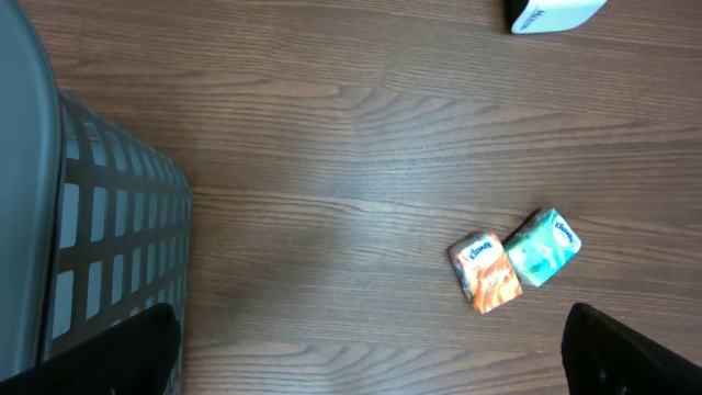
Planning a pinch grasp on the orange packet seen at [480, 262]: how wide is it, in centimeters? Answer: 5.5 centimeters
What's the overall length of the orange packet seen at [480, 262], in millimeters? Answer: 79 millimeters
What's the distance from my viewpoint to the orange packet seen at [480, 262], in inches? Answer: 14.8 inches
